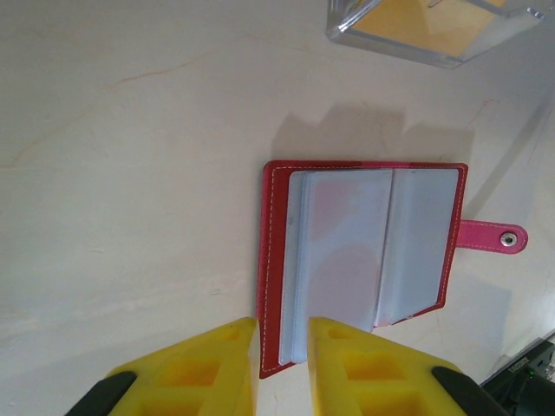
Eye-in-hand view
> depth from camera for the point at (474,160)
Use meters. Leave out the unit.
0.242
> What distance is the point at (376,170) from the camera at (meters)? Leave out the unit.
0.172
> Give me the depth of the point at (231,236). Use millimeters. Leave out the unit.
143
